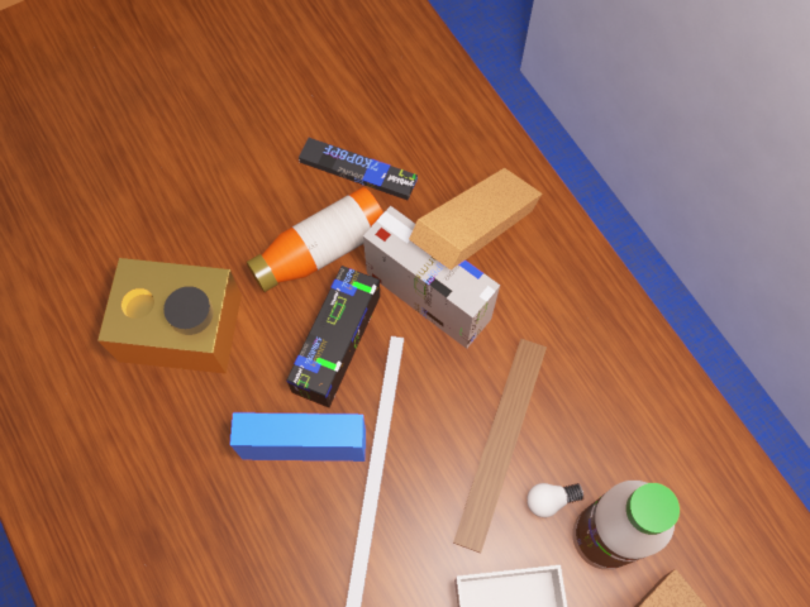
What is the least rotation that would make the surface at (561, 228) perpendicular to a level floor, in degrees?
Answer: 90°.
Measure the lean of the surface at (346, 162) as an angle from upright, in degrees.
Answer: 90°.
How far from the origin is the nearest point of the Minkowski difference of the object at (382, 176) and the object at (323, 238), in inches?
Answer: 0.7 inches.
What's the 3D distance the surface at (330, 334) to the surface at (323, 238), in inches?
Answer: 3.3 inches.
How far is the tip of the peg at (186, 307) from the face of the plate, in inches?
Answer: 0.5 inches.
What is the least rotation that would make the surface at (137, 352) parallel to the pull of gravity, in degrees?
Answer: 0°.
